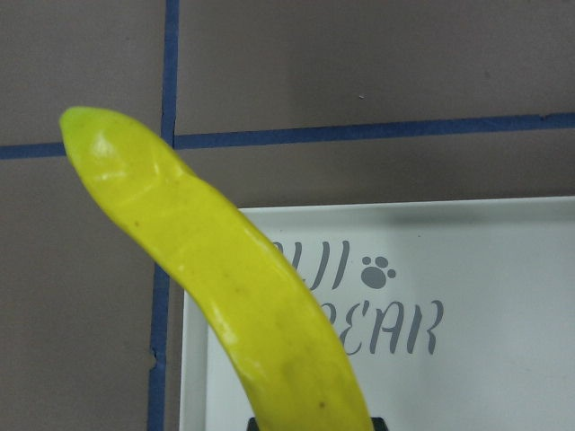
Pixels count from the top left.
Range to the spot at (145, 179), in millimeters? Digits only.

152

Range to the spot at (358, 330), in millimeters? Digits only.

240

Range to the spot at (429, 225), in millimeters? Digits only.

247

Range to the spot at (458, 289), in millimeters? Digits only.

238

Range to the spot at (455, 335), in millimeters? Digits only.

234

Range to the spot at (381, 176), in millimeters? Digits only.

258

